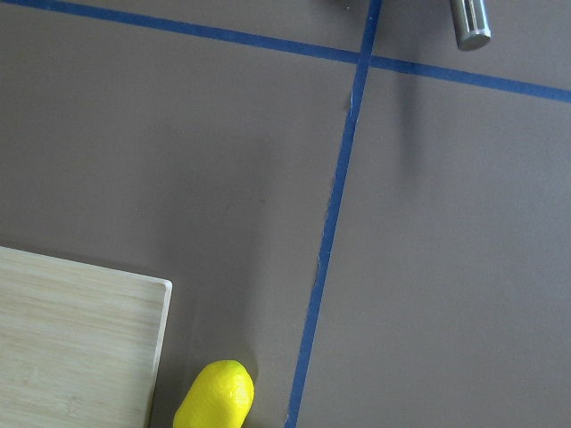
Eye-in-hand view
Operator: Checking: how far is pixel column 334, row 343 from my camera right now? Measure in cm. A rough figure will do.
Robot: 37
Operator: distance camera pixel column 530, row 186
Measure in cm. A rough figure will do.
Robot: 36
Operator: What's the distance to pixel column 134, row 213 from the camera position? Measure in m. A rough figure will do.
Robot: 0.38
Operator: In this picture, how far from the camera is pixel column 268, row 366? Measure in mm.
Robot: 372
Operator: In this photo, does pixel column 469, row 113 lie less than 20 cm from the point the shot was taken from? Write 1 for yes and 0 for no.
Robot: 0
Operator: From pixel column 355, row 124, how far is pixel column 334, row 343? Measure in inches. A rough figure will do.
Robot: 8
